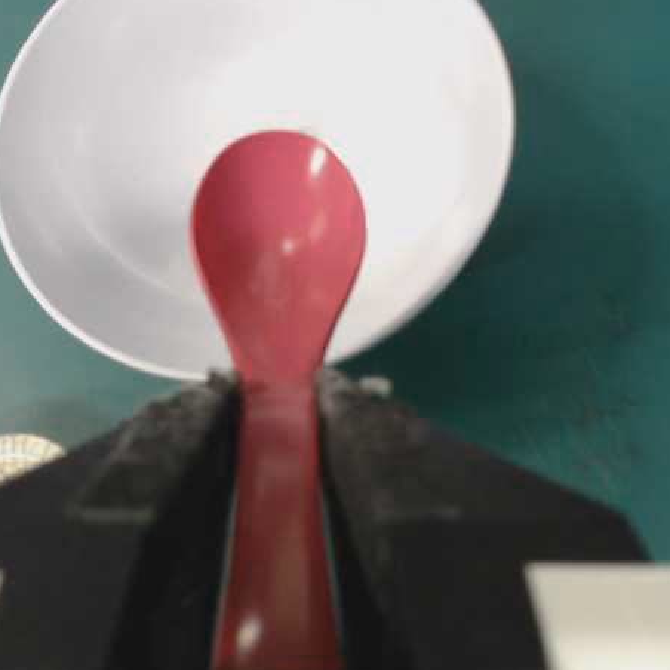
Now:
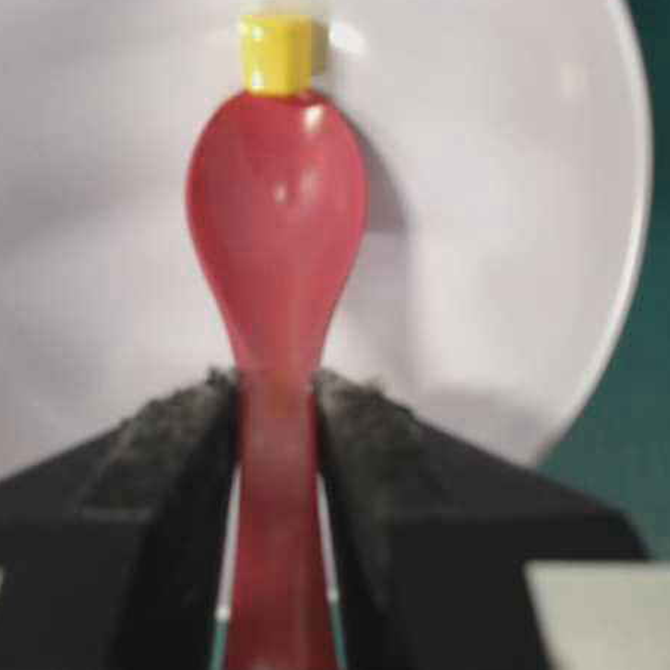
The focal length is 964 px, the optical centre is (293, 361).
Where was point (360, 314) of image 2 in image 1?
[365, 261]
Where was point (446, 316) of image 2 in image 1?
[423, 238]
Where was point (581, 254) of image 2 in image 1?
[497, 144]
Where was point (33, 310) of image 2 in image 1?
[135, 265]
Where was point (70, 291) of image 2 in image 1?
[160, 260]
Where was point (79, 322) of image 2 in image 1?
[166, 278]
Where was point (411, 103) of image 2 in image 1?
[386, 125]
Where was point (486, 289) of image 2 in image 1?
[447, 210]
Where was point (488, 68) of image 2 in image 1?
[431, 86]
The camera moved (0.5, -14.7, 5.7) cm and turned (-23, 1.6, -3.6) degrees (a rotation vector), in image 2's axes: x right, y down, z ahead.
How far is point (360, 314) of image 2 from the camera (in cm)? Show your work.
Same point in image 1: (365, 261)
Lens distortion: small
Corrected for the turn = (365, 261) rotated by (23, -1.6, 3.6) degrees = (366, -166)
Shift in y = -166 - 314 = -480 px
Pixels from centre = -166 - 361 = -527 px
Depth = (focal length * move down - pixels from centre * move ahead) / shift = (964 * (-14.7) - (-527) * 5.7) / (-480) = (-14170.8 - (-3003.9)) / (-480) = -11166.9 / (-480) = 23.3 cm
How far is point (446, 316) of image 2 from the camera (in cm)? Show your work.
Same point in image 1: (423, 238)
Lens distortion: small
Corrected for the turn = (423, 238) rotated by (23, -1.6, 3.6) degrees = (434, -190)
Shift in y = -190 - 316 = -506 px
Pixels from centre = -190 - 361 = -551 px
Depth = (focal length * move down - pixels from centre * move ahead) / shift = (964 * (-14.7) - (-551) * 5.7) / (-506) = (-14170.8 - (-3140.7)) / (-506) = -11030.1 / (-506) = 21.8 cm
